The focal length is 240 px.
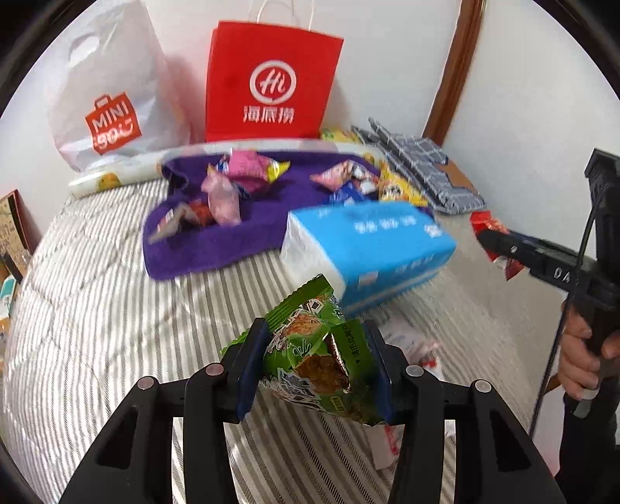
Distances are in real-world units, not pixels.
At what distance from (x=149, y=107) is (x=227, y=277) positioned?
0.305 m

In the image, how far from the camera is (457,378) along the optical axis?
6.45 inches

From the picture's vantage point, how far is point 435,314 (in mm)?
216

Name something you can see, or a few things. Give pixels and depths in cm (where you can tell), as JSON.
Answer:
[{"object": "white wrapper", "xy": [407, 341]}, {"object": "green snack packet", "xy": [314, 357], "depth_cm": 7.9}]

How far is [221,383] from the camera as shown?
0.225 ft

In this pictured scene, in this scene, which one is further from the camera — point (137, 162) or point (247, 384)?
point (137, 162)

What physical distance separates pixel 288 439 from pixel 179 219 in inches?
6.94

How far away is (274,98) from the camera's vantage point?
0.352 meters

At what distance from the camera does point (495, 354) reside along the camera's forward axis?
187 mm

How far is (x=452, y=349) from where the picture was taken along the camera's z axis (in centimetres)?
18.7

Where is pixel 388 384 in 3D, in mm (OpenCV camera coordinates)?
(24, 39, 69)

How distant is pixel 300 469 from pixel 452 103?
35.84 inches

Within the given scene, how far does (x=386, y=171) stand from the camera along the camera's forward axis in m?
0.298

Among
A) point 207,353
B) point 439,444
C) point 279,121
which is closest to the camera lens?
point 439,444

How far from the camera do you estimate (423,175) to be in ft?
1.363

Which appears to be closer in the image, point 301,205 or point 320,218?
point 320,218

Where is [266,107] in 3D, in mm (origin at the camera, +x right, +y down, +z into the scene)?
(-87, -284, 360)

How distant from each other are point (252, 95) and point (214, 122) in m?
0.083
